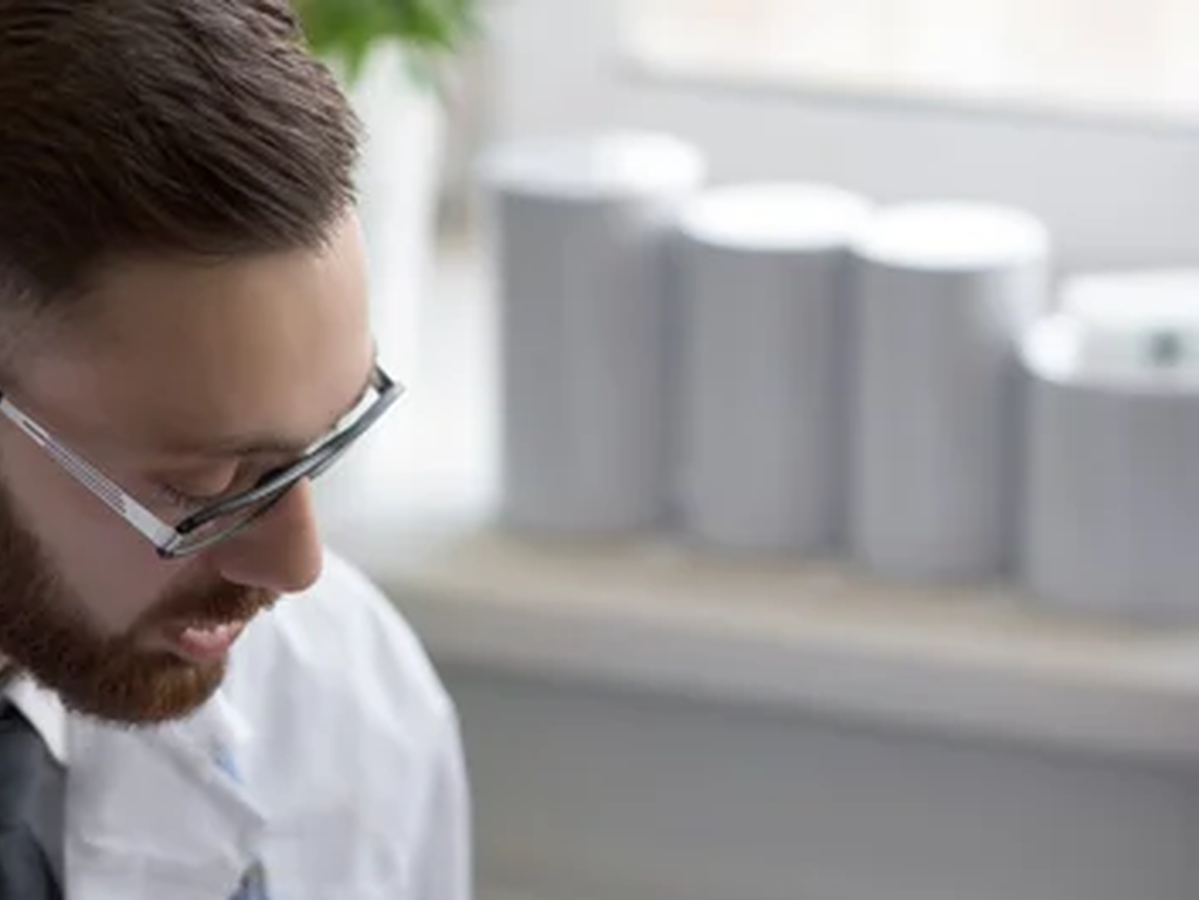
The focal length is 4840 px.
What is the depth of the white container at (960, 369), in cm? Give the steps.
Opposite edges: (955, 203), (934, 582)
Real size ≈ 17.0 cm
Size in the image = √((955 - 934)² + (582 - 203)²) = 380 px
Distance = focal length × real size / size in the image = 4840 × 17.0 / 380 = 216.5 cm
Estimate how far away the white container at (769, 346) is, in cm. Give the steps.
Opposite edges: (776, 183), (745, 553)
Real size ≈ 16.9 cm
Size in the image = √((776 - 745)² + (553 - 183)²) = 371 px
Distance = focal length × real size / size in the image = 4840 × 16.9 / 371 = 220.5 cm
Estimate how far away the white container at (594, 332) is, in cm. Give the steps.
Opposite edges: (594, 134), (594, 536)
Real size ≈ 18.5 cm
Size in the image = 536 - 134 = 402 px
Distance = focal length × real size / size in the image = 4840 × 18.5 / 402 = 222.7 cm
